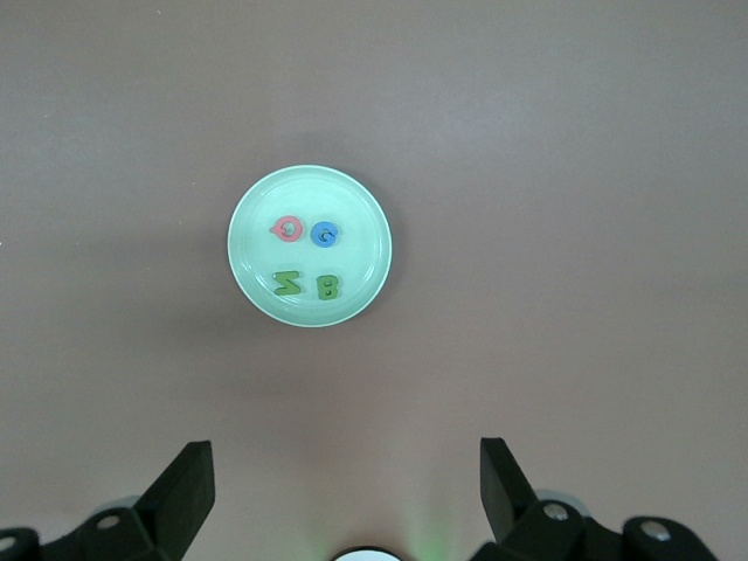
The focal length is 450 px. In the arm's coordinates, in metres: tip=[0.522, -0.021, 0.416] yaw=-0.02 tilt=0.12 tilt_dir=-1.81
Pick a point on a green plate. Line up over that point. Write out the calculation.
Green plate: pixel (310, 239)
Spot straight below the gripper: (373, 253)
Offset right in the image: about -0.078 m
Offset up in the image: about 0.018 m
Image right, in the arm's axes = (cos(yaw), sin(yaw)) = (cos(-0.02), sin(-0.02)) = (1.000, -0.020)
Image up, in the arm's axes = (-sin(yaw), cos(yaw)) = (0.020, 1.000)
Move = offset right * image right + offset up * image up = -0.078 * (1.000, -0.020) + 0.018 * (0.020, 1.000) = (-0.078, 0.020) m
Target = tip + move = (0.522, -0.021) + (-0.078, 0.020) = (0.444, -0.001) m
Distance to move = sqrt((-0.078)^2 + 0.020^2) = 0.081 m
Lined up already (within 0.02 m)? 0.081 >= 0.02, so no
